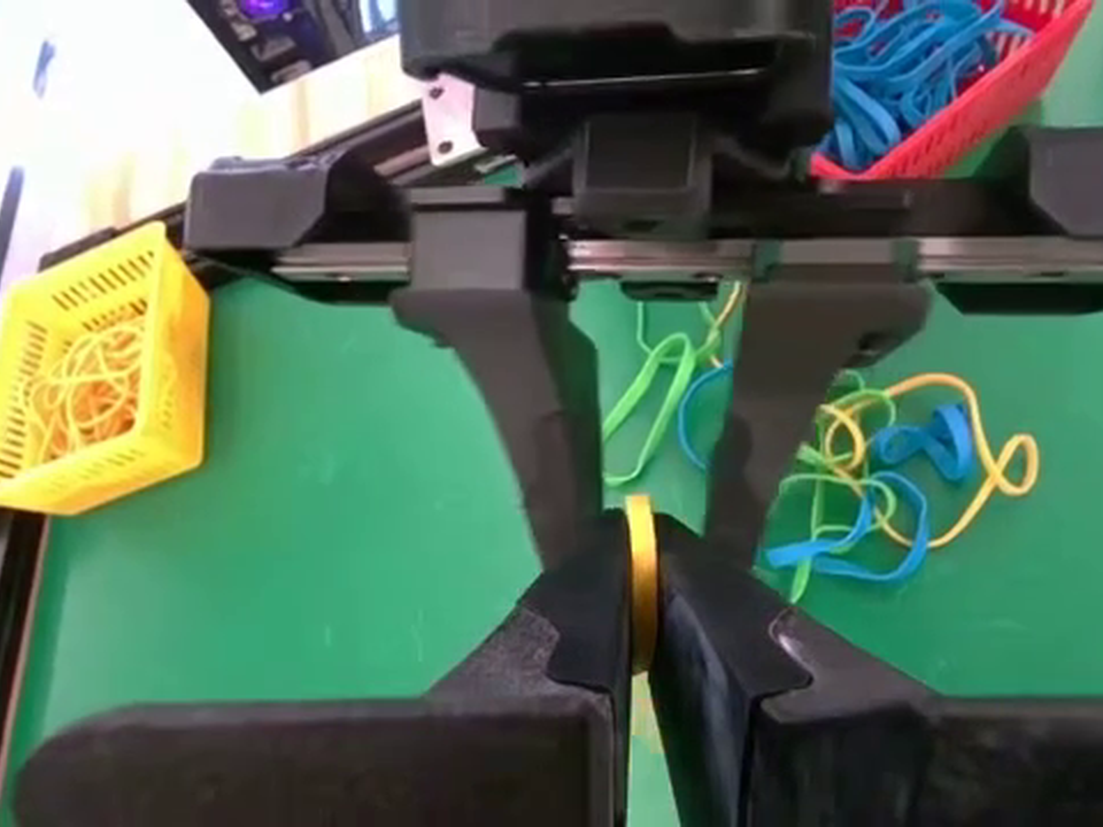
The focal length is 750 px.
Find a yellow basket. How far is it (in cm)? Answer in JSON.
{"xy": [127, 279], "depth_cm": 45.1}
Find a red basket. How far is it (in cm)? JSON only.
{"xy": [1009, 88], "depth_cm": 32.0}
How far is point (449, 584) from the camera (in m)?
0.33
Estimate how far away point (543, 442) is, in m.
0.15
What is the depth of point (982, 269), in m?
0.14
